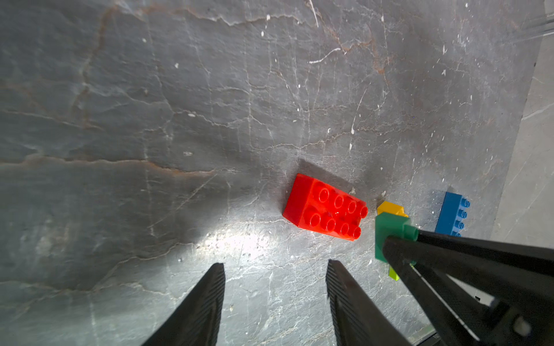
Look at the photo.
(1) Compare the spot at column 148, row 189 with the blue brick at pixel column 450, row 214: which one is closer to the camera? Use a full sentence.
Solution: Looking at the spot at column 148, row 189 and the blue brick at pixel column 450, row 214, the camera sits closer to the spot at column 148, row 189.
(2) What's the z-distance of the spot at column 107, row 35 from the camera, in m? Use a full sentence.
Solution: The range from the camera to the spot at column 107, row 35 is 0.080 metres.
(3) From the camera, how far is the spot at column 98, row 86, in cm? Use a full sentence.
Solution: The spot at column 98, row 86 appears at a camera distance of 8.1 centimetres.
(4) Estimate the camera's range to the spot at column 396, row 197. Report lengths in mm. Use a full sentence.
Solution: The spot at column 396, row 197 appears at a camera distance of 222 millimetres.
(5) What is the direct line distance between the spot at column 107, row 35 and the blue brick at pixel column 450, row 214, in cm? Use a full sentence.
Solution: The segment joining the spot at column 107, row 35 and the blue brick at pixel column 450, row 214 has a length of 40.8 centimetres.
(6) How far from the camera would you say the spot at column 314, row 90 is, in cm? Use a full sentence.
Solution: The spot at column 314, row 90 is at a depth of 13.9 centimetres.
